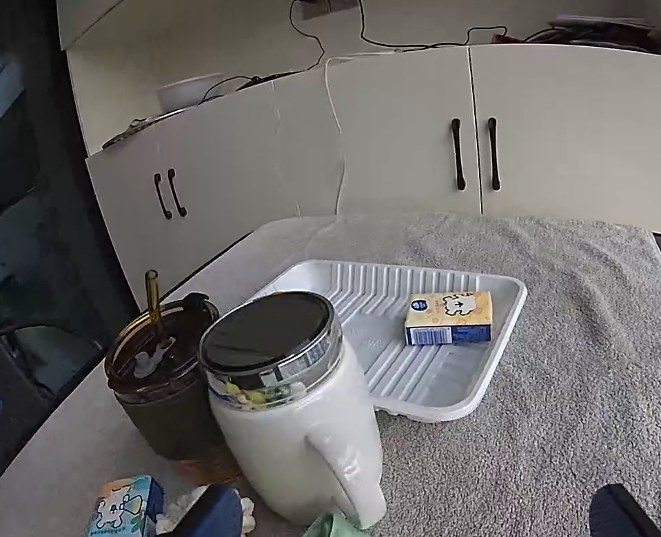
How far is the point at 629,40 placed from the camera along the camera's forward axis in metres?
0.561

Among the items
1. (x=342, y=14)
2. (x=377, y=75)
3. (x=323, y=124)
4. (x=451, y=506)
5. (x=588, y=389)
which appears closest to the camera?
(x=451, y=506)

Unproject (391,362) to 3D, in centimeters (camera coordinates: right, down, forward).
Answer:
(5.2, 8.0, 35.0)

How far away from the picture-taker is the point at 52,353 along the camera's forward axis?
3.558 feet

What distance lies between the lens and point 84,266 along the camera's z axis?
1.266m

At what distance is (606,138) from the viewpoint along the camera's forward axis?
0.569m

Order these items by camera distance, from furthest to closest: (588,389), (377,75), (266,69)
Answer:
(266,69) > (377,75) > (588,389)

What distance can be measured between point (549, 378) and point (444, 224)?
0.380m

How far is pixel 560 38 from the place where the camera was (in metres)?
0.633

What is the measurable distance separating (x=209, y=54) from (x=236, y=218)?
28.44 inches

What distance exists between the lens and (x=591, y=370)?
0.280 m

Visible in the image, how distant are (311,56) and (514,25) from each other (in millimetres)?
567

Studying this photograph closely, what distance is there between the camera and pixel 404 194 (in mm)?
791

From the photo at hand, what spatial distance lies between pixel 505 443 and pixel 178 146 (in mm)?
994

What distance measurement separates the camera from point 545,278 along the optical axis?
16.80 inches

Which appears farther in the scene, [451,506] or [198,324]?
[198,324]

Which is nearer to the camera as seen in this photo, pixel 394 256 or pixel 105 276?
pixel 394 256

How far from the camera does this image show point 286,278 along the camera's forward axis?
50.1 cm

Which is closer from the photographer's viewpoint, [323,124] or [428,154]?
[428,154]

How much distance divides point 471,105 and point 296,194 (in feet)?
1.321

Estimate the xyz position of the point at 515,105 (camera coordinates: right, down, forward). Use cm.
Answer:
(28.8, -28.9, 62.4)

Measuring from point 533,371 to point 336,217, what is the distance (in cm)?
52.4

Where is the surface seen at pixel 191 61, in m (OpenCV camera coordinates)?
(-0.518, -0.757, 1.338)
